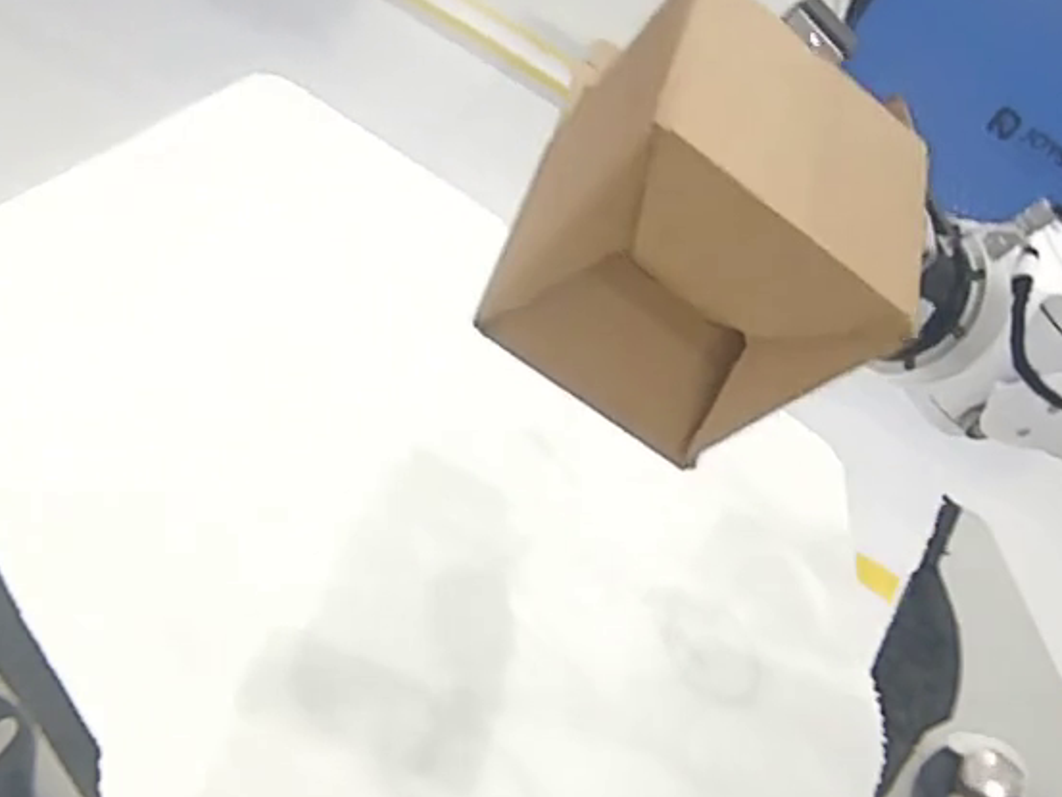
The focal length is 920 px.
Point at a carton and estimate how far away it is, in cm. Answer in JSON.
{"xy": [717, 225], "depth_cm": 20.9}
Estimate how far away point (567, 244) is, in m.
0.23
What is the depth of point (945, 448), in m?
2.54
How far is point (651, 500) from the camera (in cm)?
61.1
